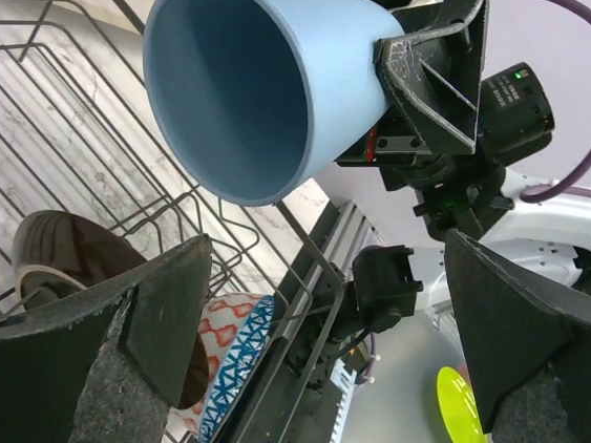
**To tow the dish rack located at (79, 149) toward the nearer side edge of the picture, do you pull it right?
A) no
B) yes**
A

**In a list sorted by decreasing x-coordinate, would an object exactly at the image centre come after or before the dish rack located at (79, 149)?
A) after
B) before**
B

